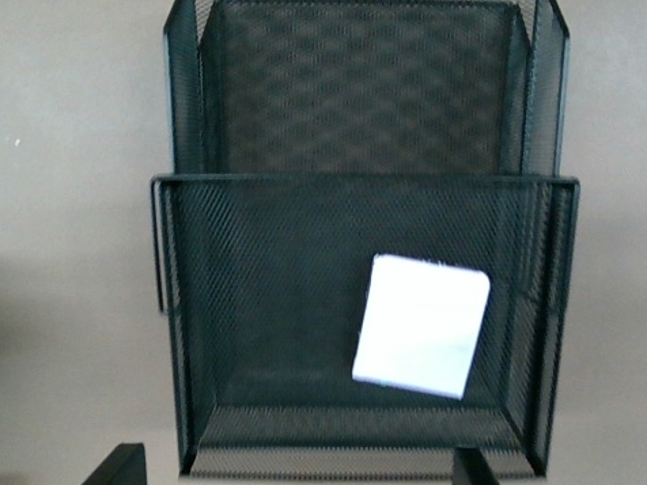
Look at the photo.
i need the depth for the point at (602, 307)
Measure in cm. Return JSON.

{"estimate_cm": 46.8}

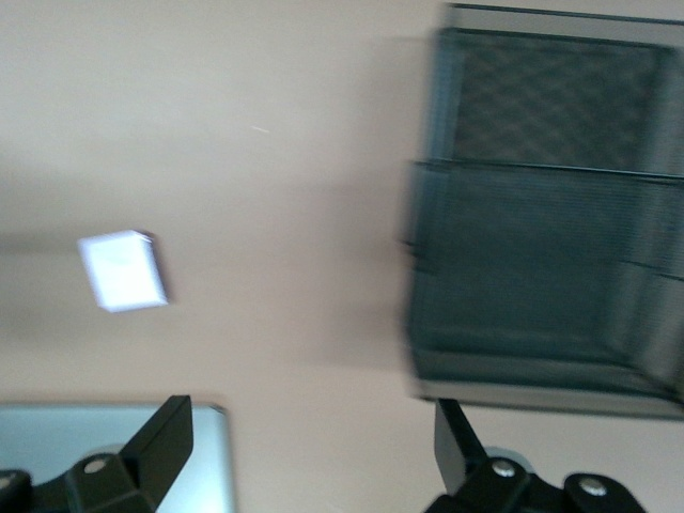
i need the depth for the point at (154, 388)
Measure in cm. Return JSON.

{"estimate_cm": 51.6}

